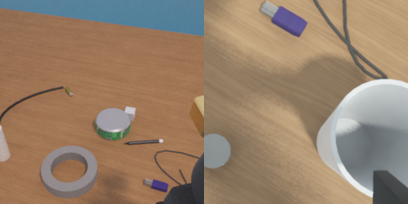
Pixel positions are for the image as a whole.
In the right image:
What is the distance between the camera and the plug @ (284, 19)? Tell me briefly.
Roughly 0.299 metres.
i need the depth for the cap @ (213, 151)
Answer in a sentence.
The camera is 0.271 metres from the cap @ (213, 151).
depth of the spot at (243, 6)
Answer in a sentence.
I'd estimate 0.309 metres.
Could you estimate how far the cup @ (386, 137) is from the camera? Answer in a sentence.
Its depth is about 0.274 metres.
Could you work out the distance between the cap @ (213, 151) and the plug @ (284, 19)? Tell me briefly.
Around 0.139 metres, point to point.
